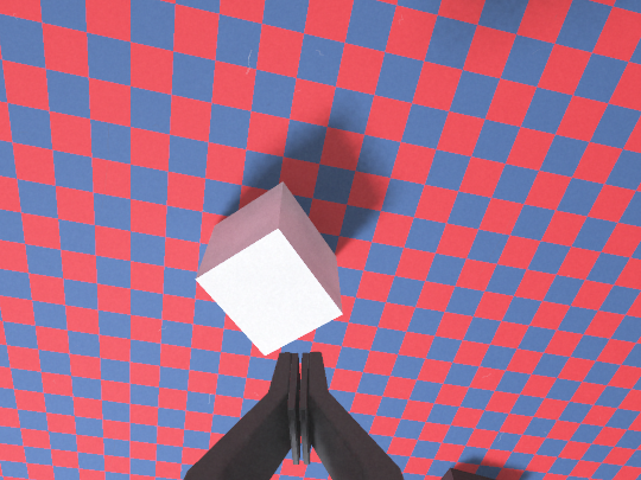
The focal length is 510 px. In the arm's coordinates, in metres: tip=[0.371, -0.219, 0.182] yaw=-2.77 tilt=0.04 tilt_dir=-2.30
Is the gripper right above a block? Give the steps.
Block: pixel (272, 270)
Going straight down, the gripper lands at: (303, 204)
Error right in the image ≈ -0.015 m
Error up in the image ≈ -0.008 m
Image right, in the arm's axes = (cos(yaw), sin(yaw)) = (cos(-2.77), sin(-2.77)) = (-0.932, -0.363)
Image up, in the arm's axes = (-sin(yaw), cos(yaw)) = (0.363, -0.932)
Move = error right × image right + error up × image up = -0.015 × (-0.932, -0.363) + (-0.008) × (0.363, -0.932) = (0.011, 0.013) m
Goal = tip + move = (0.371, -0.219) + (0.011, 0.013) = (0.382, -0.206) m
Length of the move = √(0.011² + 0.013²) = 0.017 m
Lined up (within 0.02 m)? 0.017 < 0.02, so yes
